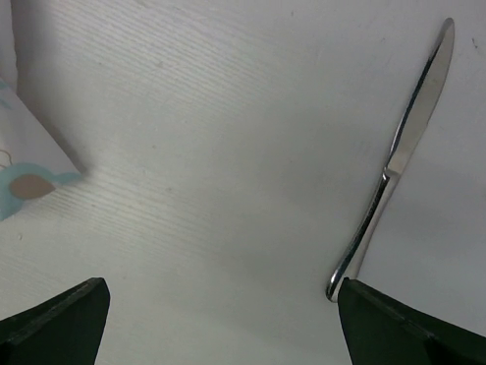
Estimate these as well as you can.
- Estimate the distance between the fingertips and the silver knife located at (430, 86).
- Estimated at 189 millimetres.
